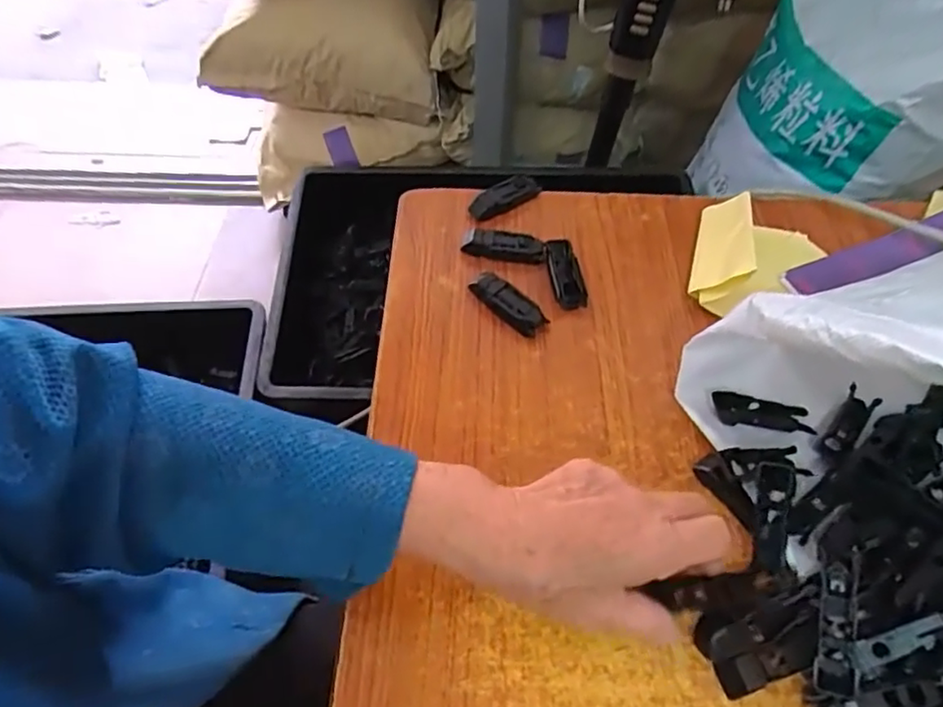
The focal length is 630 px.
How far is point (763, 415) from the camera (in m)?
0.41
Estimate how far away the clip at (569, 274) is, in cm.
48.9
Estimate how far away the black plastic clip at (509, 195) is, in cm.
53.9
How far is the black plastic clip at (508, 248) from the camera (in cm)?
50.8
